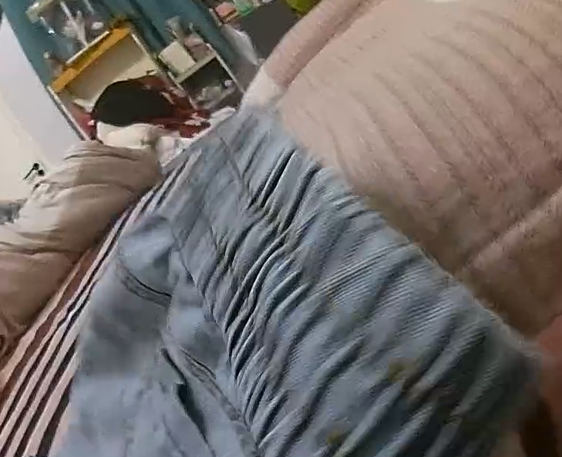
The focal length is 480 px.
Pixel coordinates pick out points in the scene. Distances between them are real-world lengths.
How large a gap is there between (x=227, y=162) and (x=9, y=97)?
3566 mm

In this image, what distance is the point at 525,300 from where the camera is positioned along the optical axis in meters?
0.15

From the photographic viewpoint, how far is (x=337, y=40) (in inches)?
25.40

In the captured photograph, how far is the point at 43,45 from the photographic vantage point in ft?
8.90

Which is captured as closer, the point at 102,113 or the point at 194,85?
the point at 102,113

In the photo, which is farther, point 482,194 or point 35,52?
point 35,52

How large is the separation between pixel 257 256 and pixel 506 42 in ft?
0.46

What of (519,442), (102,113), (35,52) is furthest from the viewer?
(35,52)

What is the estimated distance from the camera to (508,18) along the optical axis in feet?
0.58

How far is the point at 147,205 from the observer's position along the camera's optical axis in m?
1.16

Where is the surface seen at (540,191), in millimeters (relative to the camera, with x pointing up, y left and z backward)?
(16, -87, -145)

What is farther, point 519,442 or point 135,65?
point 135,65

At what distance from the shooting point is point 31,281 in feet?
3.30

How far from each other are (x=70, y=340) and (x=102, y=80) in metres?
2.60

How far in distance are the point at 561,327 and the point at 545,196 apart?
0.153ft

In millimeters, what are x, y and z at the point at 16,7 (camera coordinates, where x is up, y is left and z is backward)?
(1589, 1822, -2624)

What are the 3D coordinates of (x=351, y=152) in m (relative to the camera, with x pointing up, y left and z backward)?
(0.034, -0.030, -0.204)

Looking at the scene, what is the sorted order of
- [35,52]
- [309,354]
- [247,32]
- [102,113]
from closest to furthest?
[309,354] → [247,32] → [102,113] → [35,52]

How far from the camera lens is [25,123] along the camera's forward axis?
3.04m

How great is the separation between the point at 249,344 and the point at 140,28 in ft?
10.08

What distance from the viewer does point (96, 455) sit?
0.770ft

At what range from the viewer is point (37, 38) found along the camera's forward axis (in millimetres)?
2700

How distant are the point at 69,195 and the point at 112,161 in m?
0.16
